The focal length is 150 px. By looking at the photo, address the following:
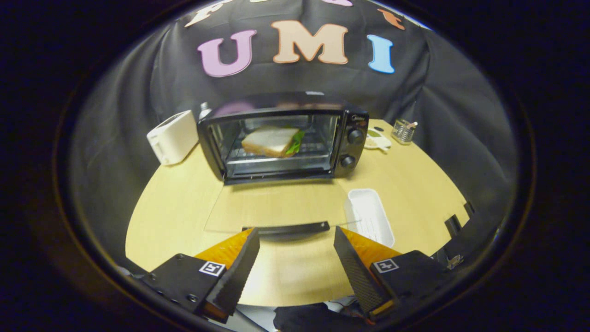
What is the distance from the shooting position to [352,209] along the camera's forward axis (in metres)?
0.253

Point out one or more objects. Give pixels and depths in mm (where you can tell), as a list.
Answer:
- oven (284, 136): 329 mm
- handle (286, 228)

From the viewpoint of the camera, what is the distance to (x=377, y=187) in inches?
13.83

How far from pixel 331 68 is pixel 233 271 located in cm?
80.6

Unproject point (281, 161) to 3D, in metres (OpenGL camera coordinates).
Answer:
(-0.039, 0.028, -0.341)

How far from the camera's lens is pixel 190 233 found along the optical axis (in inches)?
9.01

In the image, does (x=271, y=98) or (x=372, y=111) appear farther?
(x=372, y=111)

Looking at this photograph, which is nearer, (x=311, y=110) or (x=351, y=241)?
(x=351, y=241)

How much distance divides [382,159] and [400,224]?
27.2cm

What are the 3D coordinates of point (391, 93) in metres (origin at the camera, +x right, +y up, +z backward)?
(0.525, 0.509, -0.623)

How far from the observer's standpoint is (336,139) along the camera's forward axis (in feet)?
0.976

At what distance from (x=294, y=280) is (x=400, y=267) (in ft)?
0.610

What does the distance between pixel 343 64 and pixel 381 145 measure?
1.599ft

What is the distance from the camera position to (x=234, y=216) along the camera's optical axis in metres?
0.281

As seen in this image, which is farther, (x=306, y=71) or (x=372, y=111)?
(x=372, y=111)

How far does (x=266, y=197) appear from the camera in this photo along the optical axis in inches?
13.01

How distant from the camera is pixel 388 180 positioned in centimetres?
37.3

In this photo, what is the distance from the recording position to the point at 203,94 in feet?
1.816
